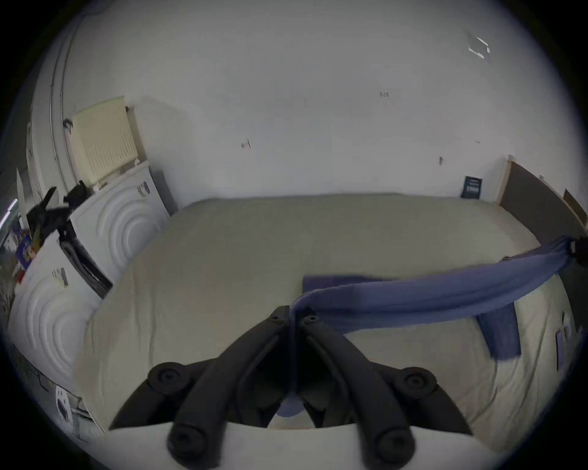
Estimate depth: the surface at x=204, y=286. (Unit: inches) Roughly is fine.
16
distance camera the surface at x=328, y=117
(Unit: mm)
640
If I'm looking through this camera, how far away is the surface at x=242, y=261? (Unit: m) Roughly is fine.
0.48
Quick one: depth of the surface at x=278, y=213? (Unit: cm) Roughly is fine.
69
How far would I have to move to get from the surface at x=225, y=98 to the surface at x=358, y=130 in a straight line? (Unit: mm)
642
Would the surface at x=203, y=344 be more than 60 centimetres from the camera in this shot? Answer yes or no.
no
